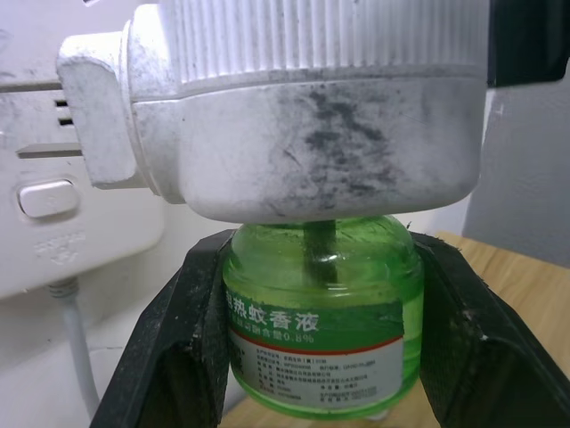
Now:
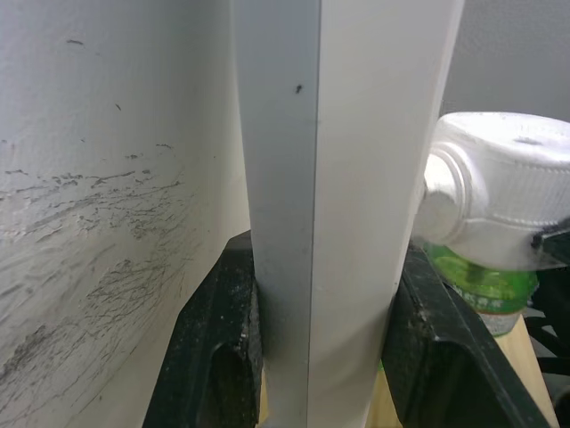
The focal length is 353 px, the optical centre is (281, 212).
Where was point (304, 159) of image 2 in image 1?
out of view
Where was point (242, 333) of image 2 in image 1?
on the gripper
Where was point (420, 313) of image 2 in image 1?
on the gripper
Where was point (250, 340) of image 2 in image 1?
on the gripper
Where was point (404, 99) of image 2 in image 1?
out of view
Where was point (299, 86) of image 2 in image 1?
out of view
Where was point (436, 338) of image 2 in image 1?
on the gripper
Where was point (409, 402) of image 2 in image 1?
on the gripper
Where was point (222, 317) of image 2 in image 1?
on the gripper
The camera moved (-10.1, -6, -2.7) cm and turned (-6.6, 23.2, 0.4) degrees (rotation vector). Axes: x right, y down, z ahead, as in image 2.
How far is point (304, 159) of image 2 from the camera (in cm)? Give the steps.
Same point in image 1: out of view, so can't triangulate
Depth ≈ 5.4 cm
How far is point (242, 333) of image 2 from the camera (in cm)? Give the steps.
Same point in image 1: it moves with the camera, so can't triangulate
Depth ≈ 6.0 cm
